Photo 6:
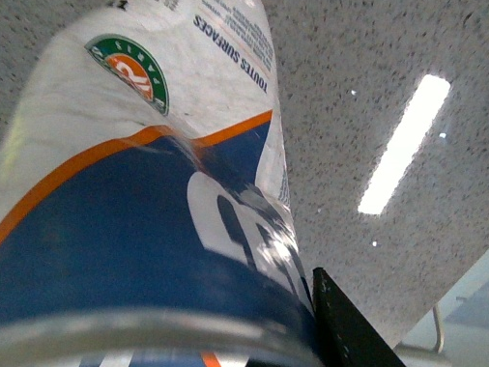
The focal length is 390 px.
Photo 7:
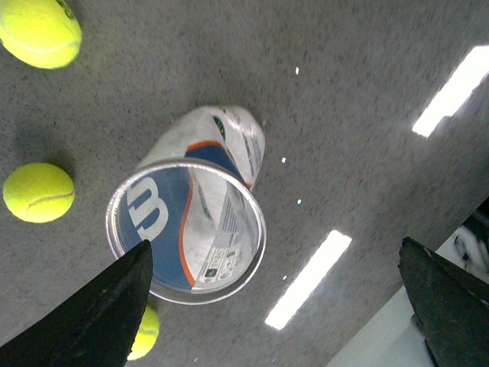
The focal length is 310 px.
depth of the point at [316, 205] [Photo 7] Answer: 358 millimeters.
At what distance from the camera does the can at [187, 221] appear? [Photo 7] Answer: 165 millimeters.
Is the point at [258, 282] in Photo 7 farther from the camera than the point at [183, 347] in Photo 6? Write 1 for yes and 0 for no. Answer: 1
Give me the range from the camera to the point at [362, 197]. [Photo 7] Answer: 349 millimeters.
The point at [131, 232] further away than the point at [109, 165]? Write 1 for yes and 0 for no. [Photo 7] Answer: 0
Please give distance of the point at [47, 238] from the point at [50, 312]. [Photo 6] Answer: 15 millimeters.
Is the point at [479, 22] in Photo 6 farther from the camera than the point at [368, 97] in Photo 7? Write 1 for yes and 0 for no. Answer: 0
